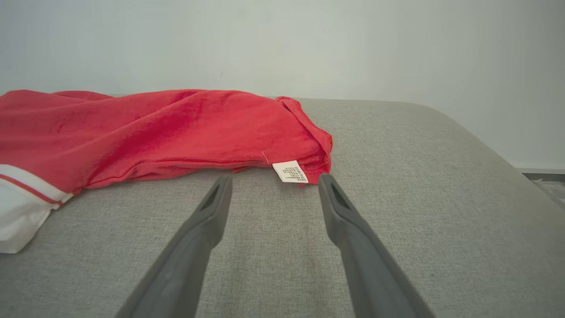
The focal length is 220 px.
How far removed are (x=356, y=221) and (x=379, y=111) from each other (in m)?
0.37

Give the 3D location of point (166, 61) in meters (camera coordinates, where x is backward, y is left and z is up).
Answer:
(-0.542, 0.299, 0.295)

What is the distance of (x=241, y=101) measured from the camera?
0.26 metres

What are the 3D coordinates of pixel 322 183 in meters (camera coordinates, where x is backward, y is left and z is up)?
(-0.106, -0.019, -0.004)

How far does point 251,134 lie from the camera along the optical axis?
0.22m

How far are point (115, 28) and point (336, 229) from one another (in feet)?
2.29

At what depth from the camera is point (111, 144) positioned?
0.668 feet

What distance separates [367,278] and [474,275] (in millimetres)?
175

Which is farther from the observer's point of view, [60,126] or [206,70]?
[206,70]

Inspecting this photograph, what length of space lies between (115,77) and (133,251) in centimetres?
61.2

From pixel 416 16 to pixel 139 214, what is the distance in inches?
25.89

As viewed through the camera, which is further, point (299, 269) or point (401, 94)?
point (401, 94)

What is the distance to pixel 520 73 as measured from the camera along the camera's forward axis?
537 millimetres

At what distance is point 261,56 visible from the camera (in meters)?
0.54

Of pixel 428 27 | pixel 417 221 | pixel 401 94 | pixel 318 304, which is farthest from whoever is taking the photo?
pixel 401 94

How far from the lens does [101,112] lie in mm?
234

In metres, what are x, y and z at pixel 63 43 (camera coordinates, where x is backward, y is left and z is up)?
(-0.509, 0.556, 0.336)

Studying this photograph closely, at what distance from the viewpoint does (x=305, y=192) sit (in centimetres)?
21.9

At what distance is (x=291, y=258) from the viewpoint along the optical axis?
17.3cm

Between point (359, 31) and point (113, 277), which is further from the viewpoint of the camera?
point (359, 31)

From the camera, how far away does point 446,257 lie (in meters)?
0.18

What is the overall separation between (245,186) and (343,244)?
0.503ft

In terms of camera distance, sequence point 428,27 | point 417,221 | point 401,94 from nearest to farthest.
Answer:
point 417,221 < point 428,27 < point 401,94
